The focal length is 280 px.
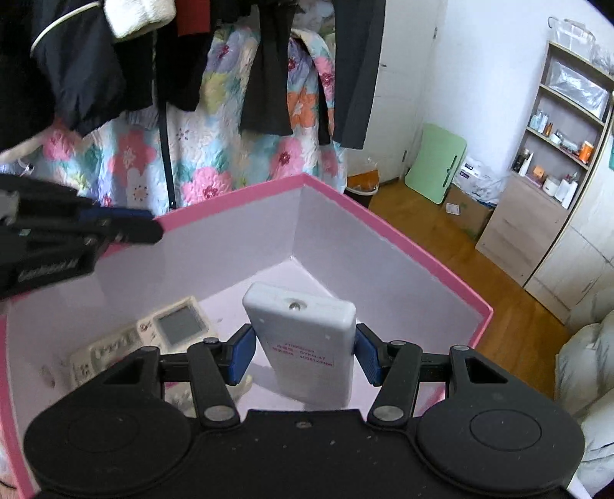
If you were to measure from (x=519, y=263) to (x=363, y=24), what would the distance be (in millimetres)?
1702

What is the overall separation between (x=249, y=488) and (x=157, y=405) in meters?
0.032

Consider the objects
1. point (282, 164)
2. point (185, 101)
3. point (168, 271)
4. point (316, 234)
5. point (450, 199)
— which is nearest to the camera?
point (168, 271)

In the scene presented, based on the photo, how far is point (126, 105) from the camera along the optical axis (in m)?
0.372

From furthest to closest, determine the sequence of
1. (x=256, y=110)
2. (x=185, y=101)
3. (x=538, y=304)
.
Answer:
(x=538, y=304), (x=256, y=110), (x=185, y=101)

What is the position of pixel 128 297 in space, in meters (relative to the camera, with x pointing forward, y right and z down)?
(0.209, -0.147, 0.026)

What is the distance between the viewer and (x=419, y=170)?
7.221 feet

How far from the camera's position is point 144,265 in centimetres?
20.4

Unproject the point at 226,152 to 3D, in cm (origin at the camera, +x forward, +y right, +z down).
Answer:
(74.0, -21.2, -32.0)

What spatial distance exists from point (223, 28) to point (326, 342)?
845 mm

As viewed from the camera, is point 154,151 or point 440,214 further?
point 440,214

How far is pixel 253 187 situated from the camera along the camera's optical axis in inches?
9.26

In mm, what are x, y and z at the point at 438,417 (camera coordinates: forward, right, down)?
(52, 30, 34)

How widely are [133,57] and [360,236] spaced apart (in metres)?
0.482

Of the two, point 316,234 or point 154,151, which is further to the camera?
point 154,151

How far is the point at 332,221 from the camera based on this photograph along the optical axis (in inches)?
10.46

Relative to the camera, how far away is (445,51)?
152.0cm

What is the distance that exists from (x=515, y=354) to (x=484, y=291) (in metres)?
0.440

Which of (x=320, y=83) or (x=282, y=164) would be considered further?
(x=282, y=164)

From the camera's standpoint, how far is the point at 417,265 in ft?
0.685

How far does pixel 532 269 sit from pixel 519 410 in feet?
6.596

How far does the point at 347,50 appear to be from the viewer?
68.1cm

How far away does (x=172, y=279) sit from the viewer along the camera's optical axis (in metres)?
0.234
